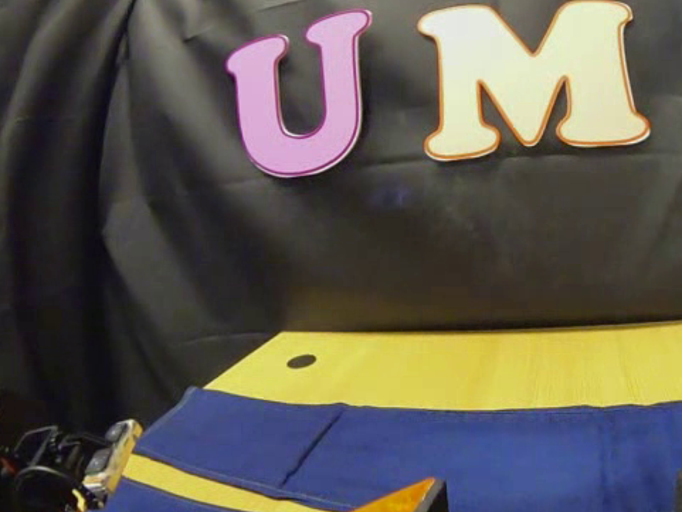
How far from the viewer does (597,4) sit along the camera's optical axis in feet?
1.877

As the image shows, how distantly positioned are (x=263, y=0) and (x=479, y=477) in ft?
3.231

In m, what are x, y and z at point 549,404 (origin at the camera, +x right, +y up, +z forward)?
(0.239, -0.206, 0.479)

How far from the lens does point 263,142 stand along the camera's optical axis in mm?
845

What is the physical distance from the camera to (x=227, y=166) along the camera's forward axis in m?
0.905

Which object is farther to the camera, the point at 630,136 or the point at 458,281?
the point at 458,281

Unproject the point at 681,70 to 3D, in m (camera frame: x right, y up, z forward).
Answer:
(0.498, 0.367, 0.530)

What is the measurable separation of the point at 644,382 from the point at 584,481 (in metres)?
0.230

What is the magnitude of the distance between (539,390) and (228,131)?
77.8cm

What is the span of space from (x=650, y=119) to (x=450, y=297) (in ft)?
1.599

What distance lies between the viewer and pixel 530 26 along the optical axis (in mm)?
625

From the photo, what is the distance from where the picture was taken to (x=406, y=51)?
2.322 ft

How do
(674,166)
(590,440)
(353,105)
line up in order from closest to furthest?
(590,440) → (674,166) → (353,105)

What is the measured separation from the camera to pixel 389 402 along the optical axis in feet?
1.946

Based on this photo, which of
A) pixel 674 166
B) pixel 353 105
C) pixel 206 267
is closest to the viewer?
pixel 674 166

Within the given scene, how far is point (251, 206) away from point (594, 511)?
31.72 inches

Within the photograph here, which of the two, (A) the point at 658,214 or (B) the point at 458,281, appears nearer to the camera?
(A) the point at 658,214

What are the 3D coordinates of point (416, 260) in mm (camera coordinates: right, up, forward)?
(133, -9, 796)

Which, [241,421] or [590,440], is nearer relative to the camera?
[590,440]

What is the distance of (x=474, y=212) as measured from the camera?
2.372ft

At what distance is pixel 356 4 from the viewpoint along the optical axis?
2.403ft

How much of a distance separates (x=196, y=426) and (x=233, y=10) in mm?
859

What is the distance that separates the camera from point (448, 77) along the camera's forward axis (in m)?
0.686
